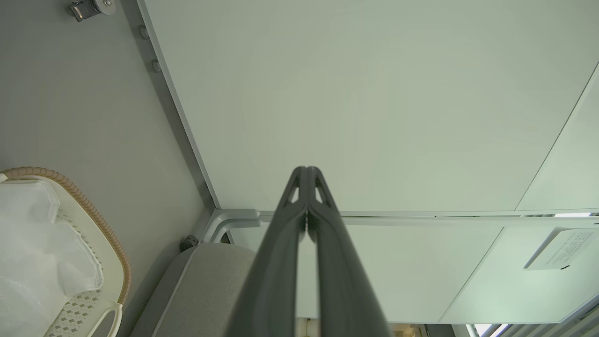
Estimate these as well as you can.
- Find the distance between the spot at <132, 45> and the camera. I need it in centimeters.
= 58.7
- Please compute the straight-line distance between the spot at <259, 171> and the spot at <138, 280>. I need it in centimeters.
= 46.2
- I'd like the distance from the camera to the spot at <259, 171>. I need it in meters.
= 0.800
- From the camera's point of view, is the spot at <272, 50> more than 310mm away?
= Yes.
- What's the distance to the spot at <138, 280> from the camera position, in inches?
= 23.8
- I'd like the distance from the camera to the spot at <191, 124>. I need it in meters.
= 0.710
